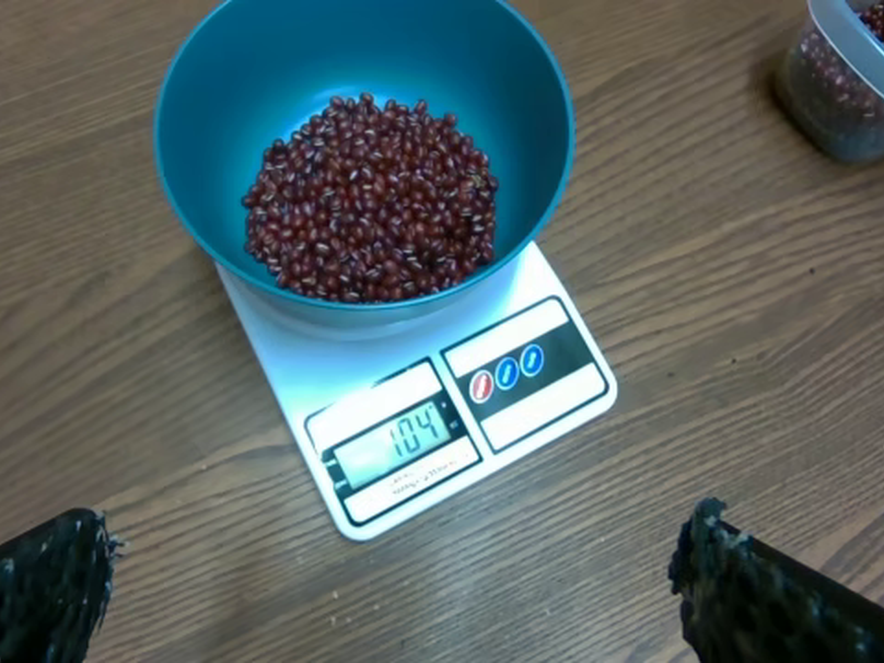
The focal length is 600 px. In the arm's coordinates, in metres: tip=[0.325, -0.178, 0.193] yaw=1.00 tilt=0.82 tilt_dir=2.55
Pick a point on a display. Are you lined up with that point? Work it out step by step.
Display: pixel (413, 431)
Going straight down, the gripper lands at: (385, 553)
Error right in the picture ≈ 0.012 m
Error up in the picture ≈ 0.055 m
Picture right, in the arm's axes = (cos(yaw), sin(yaw)) = (cos(1.00), sin(1.00)) = (0.540, 0.841)
Picture up, in the arm's axes = (-sin(yaw), cos(yaw)) = (-0.841, 0.540)
Move = error right × picture right + error up × picture up = 0.012 × (0.540, 0.841) + 0.055 × (-0.841, 0.540) = (-0.040, 0.040) m
Target = tip + move = (0.325, -0.178) + (-0.040, 0.040) = (0.285, -0.138) m
Distance to move = √((-0.040)² + 0.040²) = 0.057 m
Lined up (within 0.02 m)? 0.057 ≥ 0.02, so no
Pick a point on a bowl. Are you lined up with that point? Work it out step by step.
Bowl: pixel (279, 54)
Going straight down, the gripper lands at: (385, 553)
Error right in the picture ≈ -0.057 m
Error up in the picture ≈ 0.225 m
Picture right, in the arm's axes = (cos(yaw), sin(yaw)) = (cos(1.00), sin(1.00)) = (0.540, 0.841)
Picture up, in the arm's axes = (-sin(yaw), cos(yaw)) = (-0.841, 0.540)
Move = error right × picture right + error up × picture up = -0.057 × (0.540, 0.841) + 0.225 × (-0.841, 0.540) = (-0.220, 0.074) m
Target = tip + move = (0.325, -0.178) + (-0.220, 0.074) = (0.105, -0.104) m
Distance to move = √((-0.220)² + 0.074²) = 0.232 m
Lined up (within 0.02 m)? 0.232 ≥ 0.02, so no
